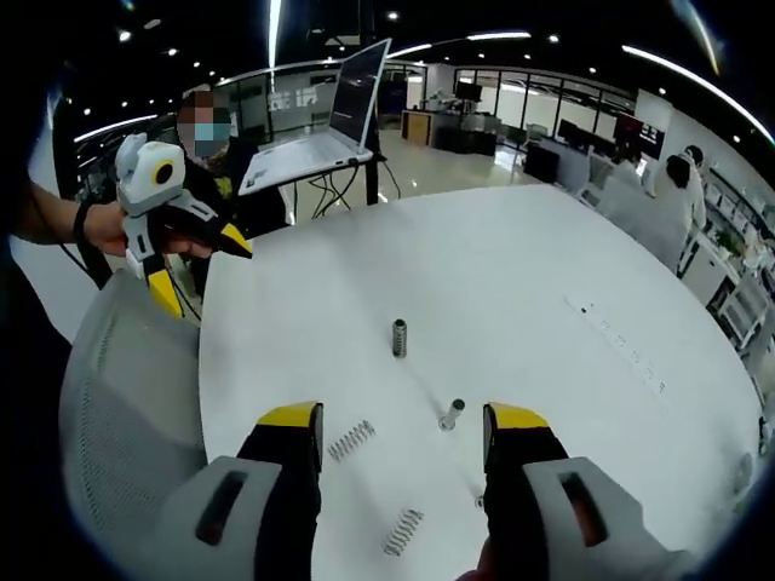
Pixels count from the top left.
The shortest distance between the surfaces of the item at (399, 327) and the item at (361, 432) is 8.8 centimeters.
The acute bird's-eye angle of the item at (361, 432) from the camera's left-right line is 42°.
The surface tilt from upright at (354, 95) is 12°.
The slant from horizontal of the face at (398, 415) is 0°.
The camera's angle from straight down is 47°.
